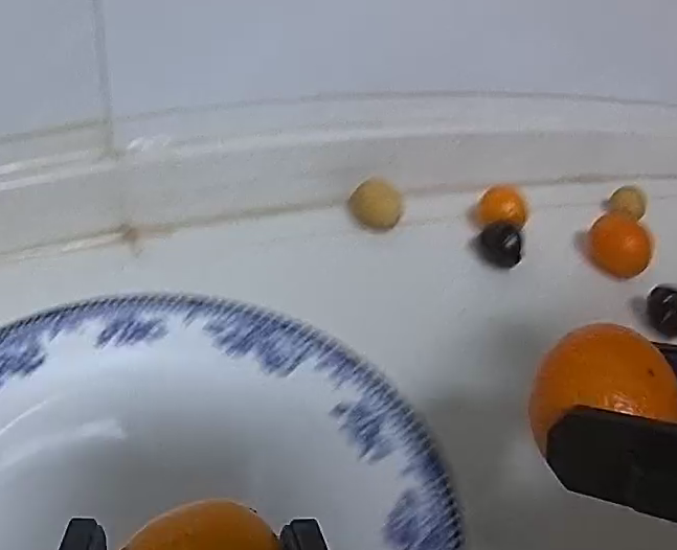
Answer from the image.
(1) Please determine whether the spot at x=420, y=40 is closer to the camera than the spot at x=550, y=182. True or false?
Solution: True
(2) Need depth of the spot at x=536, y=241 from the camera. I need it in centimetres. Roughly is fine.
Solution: 39 centimeters
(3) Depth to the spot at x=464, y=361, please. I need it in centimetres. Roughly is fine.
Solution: 29 centimeters
